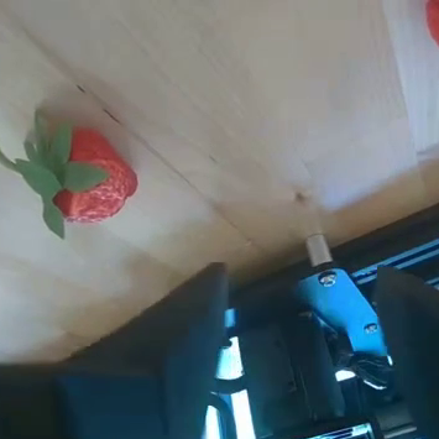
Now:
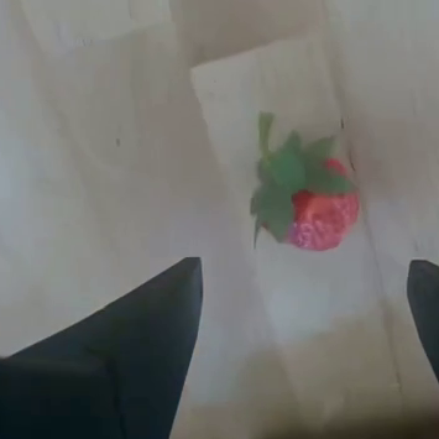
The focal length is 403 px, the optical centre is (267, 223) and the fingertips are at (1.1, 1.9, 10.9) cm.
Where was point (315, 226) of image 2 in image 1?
[89, 215]
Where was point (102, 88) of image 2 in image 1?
out of view
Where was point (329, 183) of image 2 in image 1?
[82, 176]
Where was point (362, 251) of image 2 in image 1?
[168, 176]
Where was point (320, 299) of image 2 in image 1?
[154, 216]
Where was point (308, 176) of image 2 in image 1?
[60, 177]
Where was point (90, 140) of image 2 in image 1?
out of view
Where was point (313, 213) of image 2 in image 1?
[78, 210]
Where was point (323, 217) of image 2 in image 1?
[91, 206]
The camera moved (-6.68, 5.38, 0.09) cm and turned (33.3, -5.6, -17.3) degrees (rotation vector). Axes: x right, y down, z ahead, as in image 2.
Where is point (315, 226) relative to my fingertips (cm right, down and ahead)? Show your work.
Match in image 1: (89, 215)
Lens distortion: small
Corrected for the turn = (89, 215) rotated by (-33.3, 5.6, 17.3) degrees = (88, 410)
Disparity in x = 88 - 315 = -227 px
Pixels from centre = 88 - 267 = -179 px
Depth = (focal length · move right - pixels from centre · move ahead) / disparity = (403 · (-6.68) - (-179) · 0.09) / (-227) = (-2692.04 - (-16.11)) / (-227) = -2675.93 / (-227) = 11.8 cm
Right of the camera = (x - centre x) · depth / focal length = (315 - 267) · 11.8 / 403 = 1.4 cm
Down from the camera = (y - centre y) · depth / focal length = (226 - 223) · 11.8 / 403 = 0.1 cm
From the fingertips = (right, down, depth) - fingertips = (1.4, 0.1, 11.8) - (1.1, 1.9, 10.9) = (0.3, -1.8, 0.9) cm
If I closed now, would that point be between the fingertips? maybe
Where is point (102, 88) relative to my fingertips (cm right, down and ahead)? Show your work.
Match in image 1: out of view, so can't triangulate
Depth ≈ 13.2 cm
Right of the camera = (x - centre x) · depth / focal length = (102 - 267) · 13.2 / 403 = -5.4 cm
Down from the camera = (y - centre y) · depth / focal length = (88 - 223) · 13.2 / 403 = -4.4 cm
From the fingertips = (right, down, depth) - fingertips = (-5.4, -4.4, 13.2) - (1.1, 1.9, 10.9) = (-6.5, -6.3, 2.3) cm
If I closed now, would that point be between the fingertips? no
